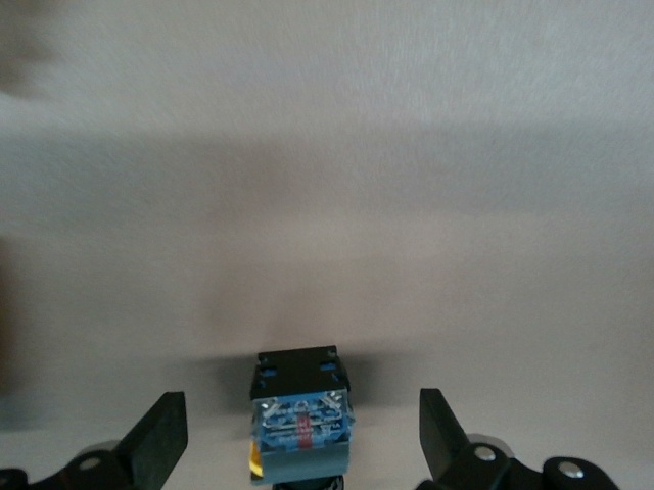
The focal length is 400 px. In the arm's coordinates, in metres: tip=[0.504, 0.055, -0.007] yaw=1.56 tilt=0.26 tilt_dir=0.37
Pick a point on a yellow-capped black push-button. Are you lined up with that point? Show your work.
Yellow-capped black push-button: at (299, 422)
Going straight down, the gripper lands at: (305, 398)
Error right in the picture ≈ -0.003 m
Error up in the picture ≈ 0.009 m (measured in the arm's xy plane; from this camera angle, the point appears below the landing spot)
Picture right, in the arm's axes = (cos(yaw), sin(yaw)) = (cos(1.56), sin(1.56)) = (0.011, 1.000)
Picture up, in the arm's axes = (-sin(yaw), cos(yaw)) = (-1.000, 0.011)
Move = error right × picture right + error up × picture up = -0.003 × (0.011, 1.000) + 0.009 × (-1.000, 0.011) = (-0.009, -0.003) m
Target = tip + move = (0.504, 0.055) + (-0.009, -0.003) = (0.495, 0.052) m
Distance to move = √((-0.009)² + (-0.003)²) = 0.009 m
Lined up (within 0.02 m)? 0.009 < 0.02, so yes
